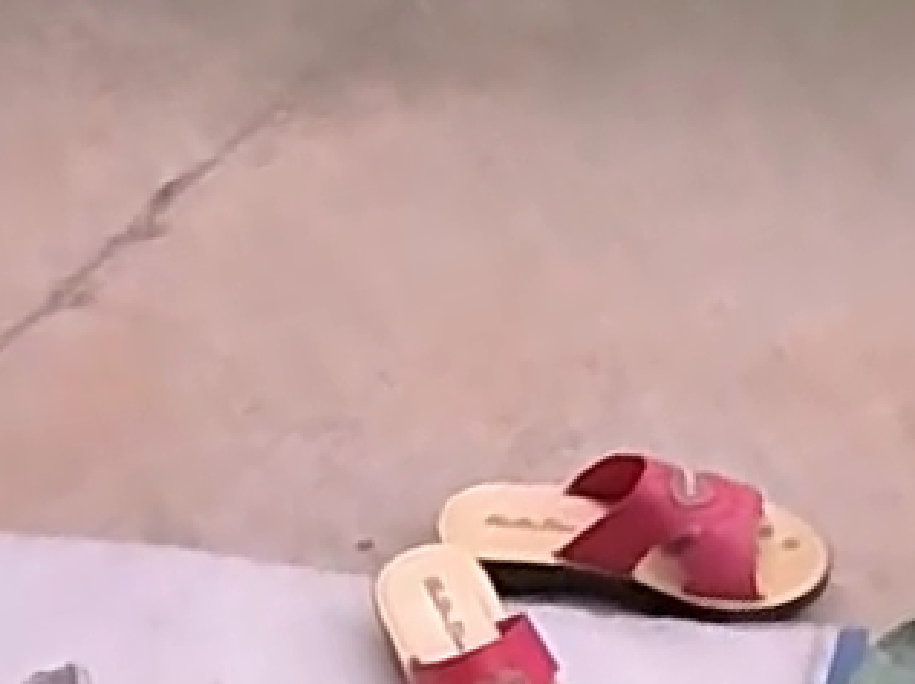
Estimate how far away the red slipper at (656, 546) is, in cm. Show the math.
Edge pixels: (449, 499), (830, 572)
Actual size across the line of sight ≈ 23.1 cm
Size in pixels = √((830 − 449)² + (572 − 499)²) = 388 px
Focal length ≈ 1760 px
Distance = focal length × actual size / size in pixels = 1760 × 23.1 / 388 = 104.8 cm
